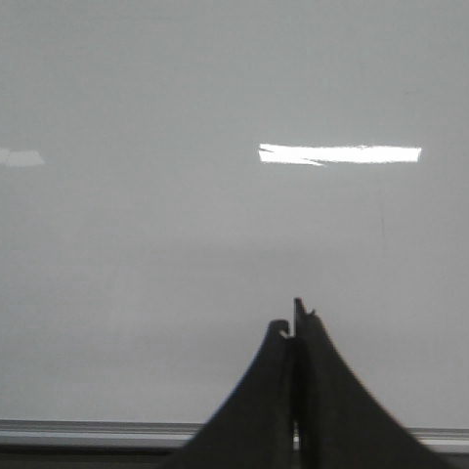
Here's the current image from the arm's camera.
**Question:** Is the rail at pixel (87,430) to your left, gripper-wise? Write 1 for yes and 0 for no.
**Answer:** 1

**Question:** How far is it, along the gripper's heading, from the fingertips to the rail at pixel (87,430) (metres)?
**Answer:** The forward offset of the rail at pixel (87,430) from the gripper's fingertips along the approach axis is 0.194 metres.

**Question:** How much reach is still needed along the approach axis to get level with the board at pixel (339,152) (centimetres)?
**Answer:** To be level with the board at pixel (339,152), the gripper must still advance 25.0 centimetres.

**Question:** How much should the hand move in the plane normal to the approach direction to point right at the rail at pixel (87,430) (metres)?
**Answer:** To center the rail at pixel (87,430) on the tool axis, the gripper moves 0.159 metres to the left and 0.209 metres down.

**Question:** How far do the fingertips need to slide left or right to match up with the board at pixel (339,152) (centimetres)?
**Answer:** Lining my fingers up with the board at pixel (339,152) takes a sideways move of 3.3 centimetres to the right.

